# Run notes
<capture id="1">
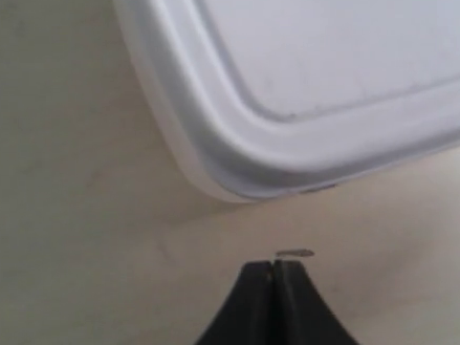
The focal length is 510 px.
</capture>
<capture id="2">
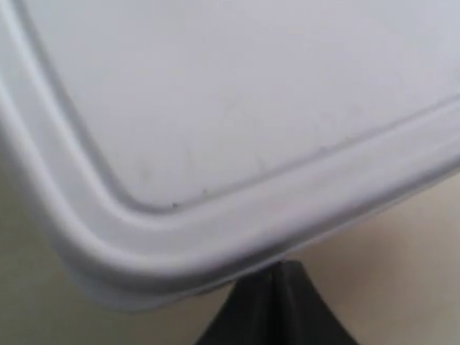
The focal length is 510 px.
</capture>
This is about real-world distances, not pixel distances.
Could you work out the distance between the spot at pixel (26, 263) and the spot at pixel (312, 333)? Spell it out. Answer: ten centimetres
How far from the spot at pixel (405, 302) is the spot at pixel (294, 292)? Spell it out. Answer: nine centimetres
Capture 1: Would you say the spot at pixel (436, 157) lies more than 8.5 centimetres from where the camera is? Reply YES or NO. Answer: YES
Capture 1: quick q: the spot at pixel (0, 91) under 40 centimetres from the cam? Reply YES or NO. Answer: YES
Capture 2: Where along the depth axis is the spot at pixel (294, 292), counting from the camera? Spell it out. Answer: ten centimetres
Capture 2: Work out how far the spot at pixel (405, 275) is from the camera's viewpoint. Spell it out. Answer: seventeen centimetres
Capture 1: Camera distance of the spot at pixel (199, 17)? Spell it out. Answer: twelve centimetres
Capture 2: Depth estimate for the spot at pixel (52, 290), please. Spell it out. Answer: fifteen centimetres
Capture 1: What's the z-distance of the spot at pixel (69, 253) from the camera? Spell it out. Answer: sixteen centimetres
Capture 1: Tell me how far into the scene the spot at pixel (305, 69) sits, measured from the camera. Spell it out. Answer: thirteen centimetres
